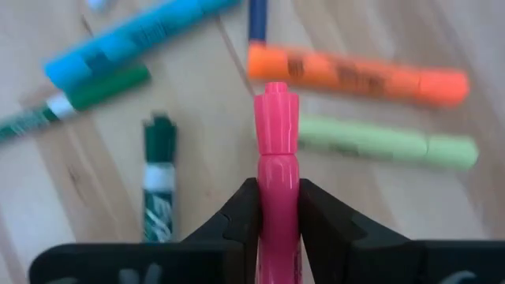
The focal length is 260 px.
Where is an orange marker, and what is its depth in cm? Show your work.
Location: (356, 77)
Endpoints: (247, 60), (469, 92)
Size in the image = √((469 − 247)² + (92 − 60)²) = 224 px
Physical size ≈ 12.0 cm
Depth = focal length × physical size ÷ size in the image = 260 × 12.0 ÷ 224 = 13.9 cm
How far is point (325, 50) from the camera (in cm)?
15.3
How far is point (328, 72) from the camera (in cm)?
13.7
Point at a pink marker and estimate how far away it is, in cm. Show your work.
Location: (275, 158)
Endpoints: (258, 183), (298, 182)
Size in the image = √((298 − 258)² + (183 − 182)²) = 40 px
Physical size ≈ 1.5 cm
Depth = focal length × physical size ÷ size in the image = 260 × 1.5 ÷ 40 = 9.8 cm
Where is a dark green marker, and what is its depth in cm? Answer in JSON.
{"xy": [158, 185], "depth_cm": 13.5}
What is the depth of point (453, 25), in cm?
15.2
